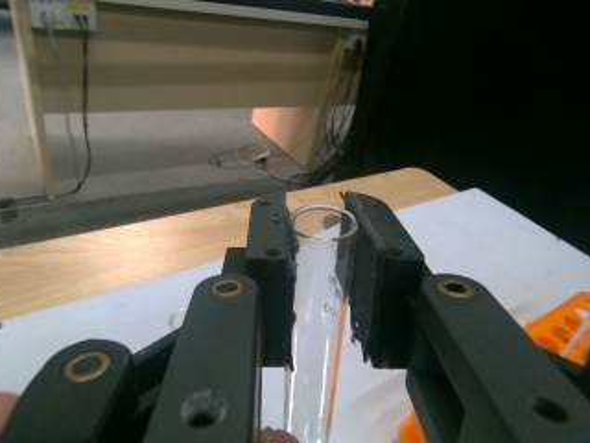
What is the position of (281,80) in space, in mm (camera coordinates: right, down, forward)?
(-62, -614, 1732)

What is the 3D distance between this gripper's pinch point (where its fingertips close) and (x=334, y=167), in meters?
1.562

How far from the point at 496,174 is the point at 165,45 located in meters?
1.184

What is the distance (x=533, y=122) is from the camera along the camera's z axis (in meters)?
1.135

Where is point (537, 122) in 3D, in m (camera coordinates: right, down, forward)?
(0.663, -0.271, 1.126)

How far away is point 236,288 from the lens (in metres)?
0.074

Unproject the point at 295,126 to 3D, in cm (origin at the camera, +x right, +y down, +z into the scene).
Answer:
(0.2, -48.2, 203.0)

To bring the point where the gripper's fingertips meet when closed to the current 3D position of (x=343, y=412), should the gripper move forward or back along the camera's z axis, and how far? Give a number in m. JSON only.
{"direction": "forward", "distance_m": 0.154}

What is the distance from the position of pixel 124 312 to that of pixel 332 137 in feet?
5.717

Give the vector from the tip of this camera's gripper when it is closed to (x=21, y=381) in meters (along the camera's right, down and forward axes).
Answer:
(-0.171, 0.091, 0.120)

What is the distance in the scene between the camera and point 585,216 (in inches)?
41.69

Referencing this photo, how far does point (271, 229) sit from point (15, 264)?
0.335 meters

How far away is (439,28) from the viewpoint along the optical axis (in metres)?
1.313

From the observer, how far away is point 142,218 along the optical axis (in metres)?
1.464

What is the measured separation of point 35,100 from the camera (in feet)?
4.111

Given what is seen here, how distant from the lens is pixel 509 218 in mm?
549

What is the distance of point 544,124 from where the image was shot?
111.2 centimetres

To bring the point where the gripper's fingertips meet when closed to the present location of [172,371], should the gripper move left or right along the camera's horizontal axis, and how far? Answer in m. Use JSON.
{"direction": "left", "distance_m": 0.021}

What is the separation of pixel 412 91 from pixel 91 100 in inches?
43.98

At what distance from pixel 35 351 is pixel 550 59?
1.278 metres

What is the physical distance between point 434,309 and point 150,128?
7.365ft

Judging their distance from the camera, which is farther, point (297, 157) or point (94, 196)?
point (297, 157)

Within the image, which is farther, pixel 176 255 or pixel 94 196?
pixel 94 196

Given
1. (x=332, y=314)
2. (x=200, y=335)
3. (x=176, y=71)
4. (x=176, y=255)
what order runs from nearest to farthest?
(x=200, y=335)
(x=332, y=314)
(x=176, y=255)
(x=176, y=71)

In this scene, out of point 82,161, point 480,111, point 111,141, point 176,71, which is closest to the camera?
point 480,111

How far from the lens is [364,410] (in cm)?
27.1

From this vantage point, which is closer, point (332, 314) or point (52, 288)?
point (332, 314)
